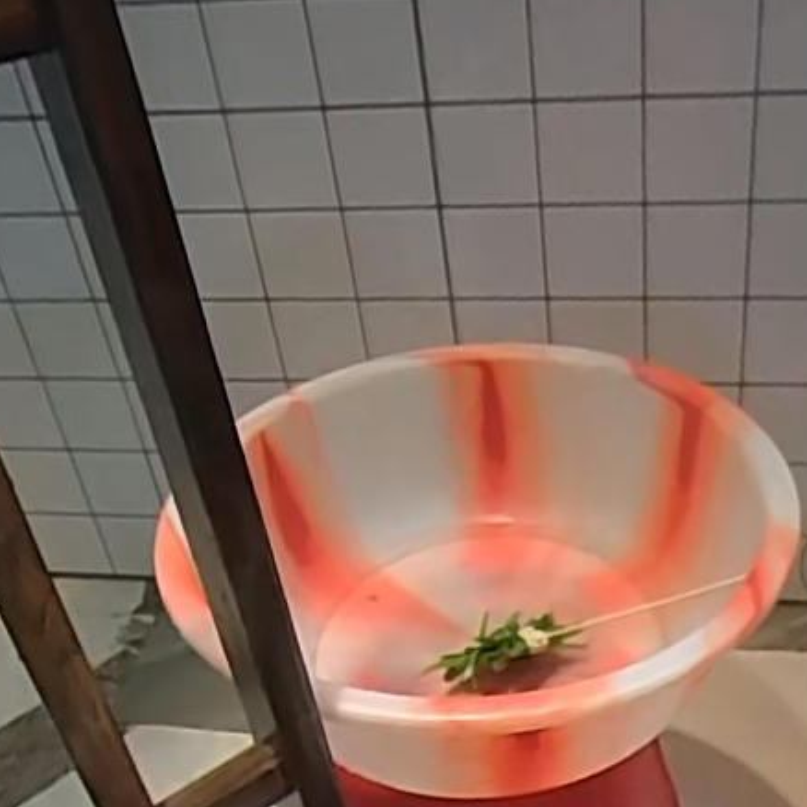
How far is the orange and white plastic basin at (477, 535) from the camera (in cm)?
78.0
